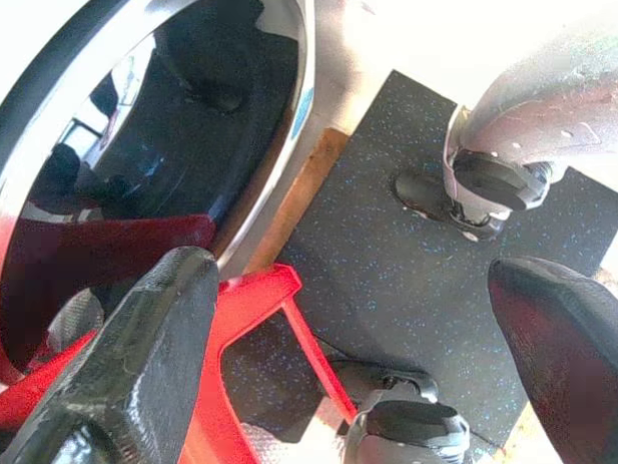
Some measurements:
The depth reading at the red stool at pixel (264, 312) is 20 inches.
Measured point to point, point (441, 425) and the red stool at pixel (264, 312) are 10 inches apart.
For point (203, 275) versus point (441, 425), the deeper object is point (441, 425).
